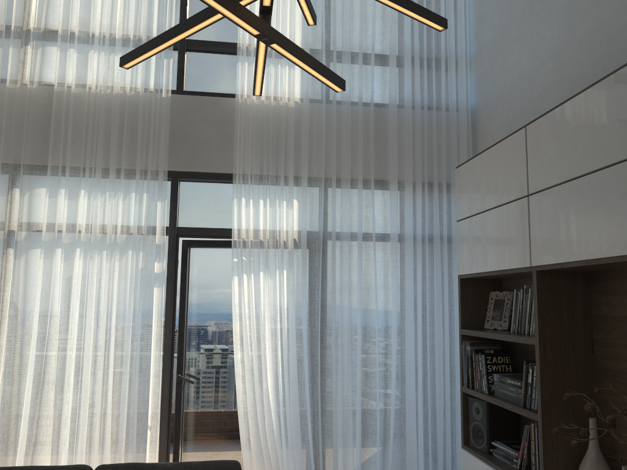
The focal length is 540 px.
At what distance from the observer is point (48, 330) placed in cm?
382

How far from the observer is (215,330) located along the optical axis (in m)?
4.36

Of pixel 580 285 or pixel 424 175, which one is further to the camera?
pixel 424 175

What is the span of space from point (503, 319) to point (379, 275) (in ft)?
3.28

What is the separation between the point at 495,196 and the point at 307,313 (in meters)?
1.64

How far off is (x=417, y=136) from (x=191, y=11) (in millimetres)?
2133

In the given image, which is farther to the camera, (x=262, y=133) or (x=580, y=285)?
(x=262, y=133)

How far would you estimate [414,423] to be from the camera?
402 cm

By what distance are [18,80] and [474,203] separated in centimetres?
338

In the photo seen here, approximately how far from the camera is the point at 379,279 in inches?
168

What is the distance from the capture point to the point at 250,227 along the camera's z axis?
4.03 metres

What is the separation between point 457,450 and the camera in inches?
160

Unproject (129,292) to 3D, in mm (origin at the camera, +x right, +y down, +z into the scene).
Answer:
(-1316, 409, 3884)

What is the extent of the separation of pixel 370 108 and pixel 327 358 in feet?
6.53

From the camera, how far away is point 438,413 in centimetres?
410

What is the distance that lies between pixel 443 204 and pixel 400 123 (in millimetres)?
744

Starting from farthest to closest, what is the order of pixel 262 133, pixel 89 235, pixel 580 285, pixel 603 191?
pixel 262 133
pixel 89 235
pixel 580 285
pixel 603 191

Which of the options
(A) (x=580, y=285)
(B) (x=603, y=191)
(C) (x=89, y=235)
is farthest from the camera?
(C) (x=89, y=235)

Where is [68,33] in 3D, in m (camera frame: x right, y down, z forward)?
(-1.83, -1.51, 4.05)

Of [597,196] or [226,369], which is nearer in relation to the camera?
[597,196]

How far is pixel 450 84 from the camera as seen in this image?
4442mm

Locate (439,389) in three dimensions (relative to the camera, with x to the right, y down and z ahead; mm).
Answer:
(952, 1169, 4107)

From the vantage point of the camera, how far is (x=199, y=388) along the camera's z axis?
14.1ft
